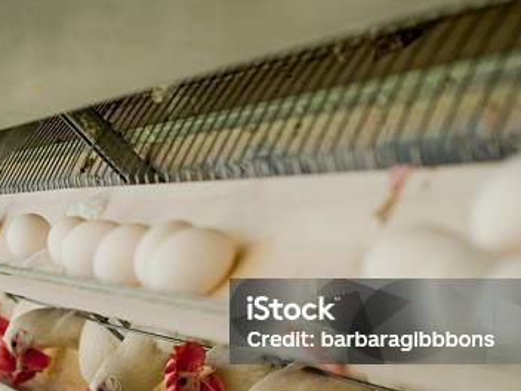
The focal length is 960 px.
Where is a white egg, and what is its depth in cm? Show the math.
Location: (424, 256)
Endpoints: (364, 256), (490, 256)
Apparent span = 490 - 364 = 126 px
Real span ≈ 5.2 cm
Depth = focal length · real span / apparent span = 960 · 5.2 / 126 = 39.6 cm
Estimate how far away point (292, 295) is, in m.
0.440
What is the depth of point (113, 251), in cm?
53.9
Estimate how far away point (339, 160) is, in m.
0.479
